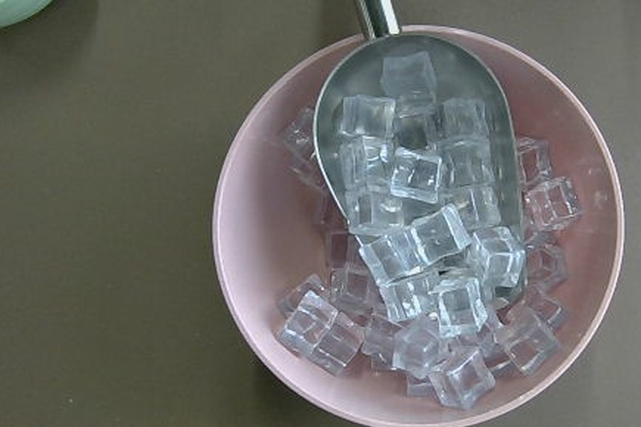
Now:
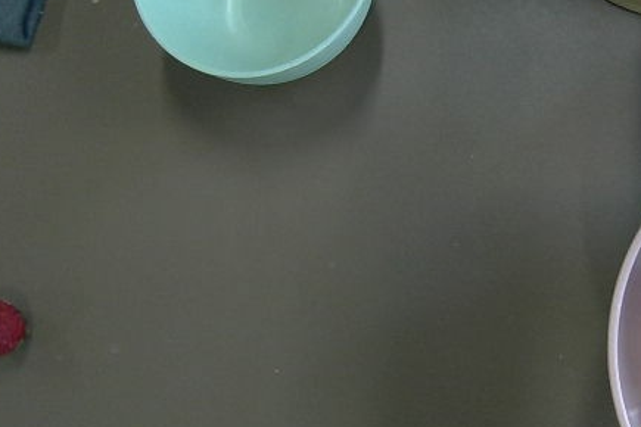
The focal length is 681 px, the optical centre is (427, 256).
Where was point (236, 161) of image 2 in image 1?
out of view
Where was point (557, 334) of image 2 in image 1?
hidden
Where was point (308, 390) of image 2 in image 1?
[23, 302]
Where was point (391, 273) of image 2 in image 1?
[100, 195]
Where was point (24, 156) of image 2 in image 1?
out of view
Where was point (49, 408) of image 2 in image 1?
out of view
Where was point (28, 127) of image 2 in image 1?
out of view
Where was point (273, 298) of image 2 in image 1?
out of view
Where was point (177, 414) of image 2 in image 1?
out of view
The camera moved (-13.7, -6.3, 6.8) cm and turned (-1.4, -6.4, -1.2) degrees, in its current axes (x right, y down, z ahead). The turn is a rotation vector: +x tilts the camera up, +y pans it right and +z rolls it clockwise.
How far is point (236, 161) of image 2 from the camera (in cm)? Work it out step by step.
Same point in image 1: out of view, so can't triangulate
Depth ~ 40.4 cm
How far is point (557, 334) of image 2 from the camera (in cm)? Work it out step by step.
Same point in image 1: hidden, so can't triangulate
Depth ~ 36.9 cm
